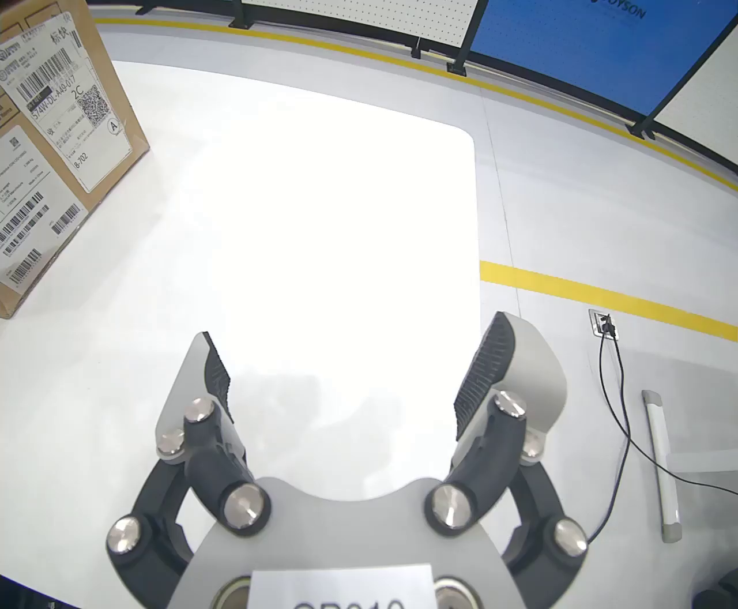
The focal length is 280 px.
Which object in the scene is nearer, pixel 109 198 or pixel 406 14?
pixel 109 198

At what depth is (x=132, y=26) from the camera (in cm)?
163.7

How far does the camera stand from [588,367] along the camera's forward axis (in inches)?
37.88

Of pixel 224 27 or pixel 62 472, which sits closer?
pixel 62 472

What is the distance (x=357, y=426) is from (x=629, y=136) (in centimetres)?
284.1

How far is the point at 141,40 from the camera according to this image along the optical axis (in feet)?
5.109

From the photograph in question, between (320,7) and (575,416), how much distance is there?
8.576 ft

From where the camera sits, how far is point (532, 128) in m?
1.663

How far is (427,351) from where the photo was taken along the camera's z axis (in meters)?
0.253

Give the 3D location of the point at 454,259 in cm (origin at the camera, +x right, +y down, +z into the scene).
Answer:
(9.7, -4.8, 30.4)

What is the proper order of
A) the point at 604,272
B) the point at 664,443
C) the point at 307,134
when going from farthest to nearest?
the point at 604,272
the point at 664,443
the point at 307,134

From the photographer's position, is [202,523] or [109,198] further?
[109,198]

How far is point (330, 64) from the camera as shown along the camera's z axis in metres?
1.657

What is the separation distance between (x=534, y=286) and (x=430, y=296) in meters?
1.019

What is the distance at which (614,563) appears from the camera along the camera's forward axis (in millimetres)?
698

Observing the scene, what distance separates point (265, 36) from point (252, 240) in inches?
91.12

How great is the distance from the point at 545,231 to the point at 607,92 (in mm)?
1618

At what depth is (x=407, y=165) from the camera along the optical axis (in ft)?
1.189

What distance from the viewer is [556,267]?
1175mm

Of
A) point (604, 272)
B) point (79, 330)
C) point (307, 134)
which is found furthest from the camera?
point (604, 272)

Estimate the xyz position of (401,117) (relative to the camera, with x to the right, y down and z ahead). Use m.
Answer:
(0.053, -0.277, 0.405)

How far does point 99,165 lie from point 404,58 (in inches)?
88.78

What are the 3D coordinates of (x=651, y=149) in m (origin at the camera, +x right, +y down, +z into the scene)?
(2.063, -1.124, 1.840)
